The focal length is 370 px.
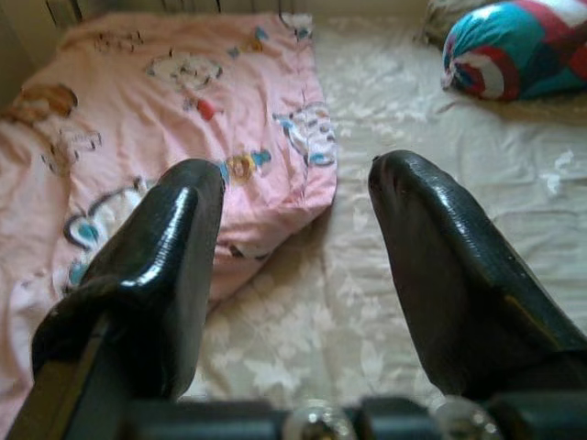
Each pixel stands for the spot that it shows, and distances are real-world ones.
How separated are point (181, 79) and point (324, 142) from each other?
0.392 m

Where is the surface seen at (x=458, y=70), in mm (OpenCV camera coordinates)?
(378, -328, 822)

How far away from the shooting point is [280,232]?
0.480 metres

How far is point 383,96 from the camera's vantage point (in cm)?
84.2

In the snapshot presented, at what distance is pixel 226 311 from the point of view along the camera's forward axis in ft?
1.470

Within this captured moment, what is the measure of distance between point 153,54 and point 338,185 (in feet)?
2.068

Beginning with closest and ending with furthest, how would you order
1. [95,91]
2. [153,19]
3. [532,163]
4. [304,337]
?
[304,337], [532,163], [95,91], [153,19]

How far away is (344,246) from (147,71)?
0.657 metres

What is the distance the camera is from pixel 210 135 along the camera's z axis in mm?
673

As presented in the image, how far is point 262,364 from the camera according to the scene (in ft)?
1.323

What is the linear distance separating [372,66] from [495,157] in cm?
42.0

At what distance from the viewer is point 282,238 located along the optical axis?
487 mm

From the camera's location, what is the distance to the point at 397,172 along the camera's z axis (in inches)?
3.21

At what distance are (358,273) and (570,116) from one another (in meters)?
0.658

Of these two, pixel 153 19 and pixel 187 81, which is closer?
pixel 187 81

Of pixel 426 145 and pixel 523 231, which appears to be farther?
pixel 426 145

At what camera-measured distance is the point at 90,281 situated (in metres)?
0.061

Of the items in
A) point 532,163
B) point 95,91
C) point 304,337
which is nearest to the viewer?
point 304,337

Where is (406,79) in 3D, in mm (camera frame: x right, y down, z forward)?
(287, -336, 902)

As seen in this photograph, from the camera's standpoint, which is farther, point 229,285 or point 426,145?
point 426,145

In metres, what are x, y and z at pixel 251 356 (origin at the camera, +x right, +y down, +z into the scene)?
(-0.043, 0.156, 0.409)

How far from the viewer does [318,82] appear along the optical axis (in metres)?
0.852

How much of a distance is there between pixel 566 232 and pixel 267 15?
91.9 centimetres
